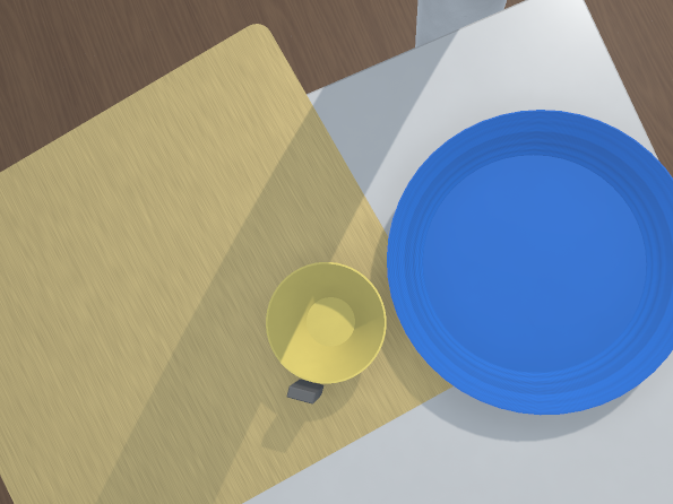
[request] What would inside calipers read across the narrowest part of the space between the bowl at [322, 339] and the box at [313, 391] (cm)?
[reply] roughly 0.6cm
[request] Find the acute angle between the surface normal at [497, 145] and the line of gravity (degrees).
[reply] roughly 42°
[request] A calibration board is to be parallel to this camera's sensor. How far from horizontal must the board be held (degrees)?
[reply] roughly 8°
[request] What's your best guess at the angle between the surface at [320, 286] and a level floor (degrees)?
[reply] roughly 53°
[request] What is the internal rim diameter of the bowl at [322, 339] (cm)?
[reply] roughly 9.1cm
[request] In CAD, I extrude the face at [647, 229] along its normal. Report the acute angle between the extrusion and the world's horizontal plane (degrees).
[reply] roughly 49°
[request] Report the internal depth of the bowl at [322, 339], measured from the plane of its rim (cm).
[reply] roughly 3.5cm
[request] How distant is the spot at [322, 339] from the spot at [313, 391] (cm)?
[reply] roughly 5.6cm
